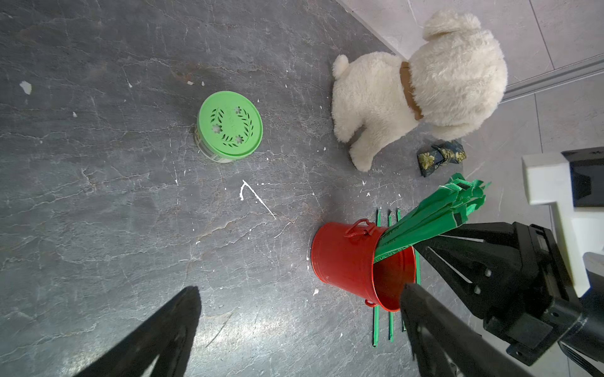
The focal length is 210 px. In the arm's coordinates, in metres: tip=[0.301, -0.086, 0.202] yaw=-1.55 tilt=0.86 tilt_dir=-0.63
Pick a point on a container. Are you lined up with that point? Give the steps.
Container: pixel (344, 244)
Spot straight below the gripper: (210, 252)
Offset right in the image: about 0.151 m
Offset up in the image: about 0.005 m
Image right, in the arm's axes = (cos(yaw), sin(yaw)) = (cos(-1.55), sin(-1.55)) = (0.021, -1.000)
Image up, in the arm's axes = (-sin(yaw), cos(yaw)) = (1.000, 0.021)
Move = offset right * image right + offset up * image up = 0.151 * (0.021, -1.000) + 0.005 * (1.000, 0.021) = (0.008, -0.151) m
Goal = tip + move = (0.301, -0.086) + (0.008, -0.151) = (0.309, -0.237) m
Distance to move = sqrt(0.008^2 + (-0.151)^2) = 0.151 m
Lined up (within 0.02 m)? 0.151 >= 0.02, so no
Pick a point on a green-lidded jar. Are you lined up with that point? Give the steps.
Green-lidded jar: pixel (229, 122)
Spot straight below the gripper: (210, 252)
Offset right in the image: about 0.000 m
Offset up in the image: about 0.129 m
Image right, in the arm's axes = (cos(yaw), sin(yaw)) = (cos(-1.55), sin(-1.55)) = (0.021, -1.000)
Image up, in the arm's axes = (-sin(yaw), cos(yaw)) = (1.000, 0.021)
Move = offset right * image right + offset up * image up = 0.000 * (0.021, -1.000) + 0.129 * (1.000, 0.021) = (0.129, 0.003) m
Goal = tip + move = (0.301, -0.086) + (0.129, 0.003) = (0.430, -0.083) m
Distance to move = sqrt(0.129^2 + 0.003^2) = 0.129 m
Lined up (within 0.02 m)? 0.129 >= 0.02, so no
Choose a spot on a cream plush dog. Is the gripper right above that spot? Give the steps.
Cream plush dog: pixel (447, 88)
Spot straight below the gripper: (210, 252)
Offset right in the image: about 0.236 m
Offset up in the image: about 0.187 m
Image right, in the arm's axes = (cos(yaw), sin(yaw)) = (cos(-1.55), sin(-1.55)) = (0.021, -1.000)
Image up, in the arm's axes = (-sin(yaw), cos(yaw)) = (1.000, 0.021)
Move = offset right * image right + offset up * image up = 0.236 * (0.021, -1.000) + 0.187 * (1.000, 0.021) = (0.192, -0.232) m
Goal = tip + move = (0.301, -0.086) + (0.192, -0.232) = (0.493, -0.318) m
Distance to move = sqrt(0.192^2 + (-0.232)^2) = 0.301 m
Lined up (within 0.02 m)? 0.301 >= 0.02, so no
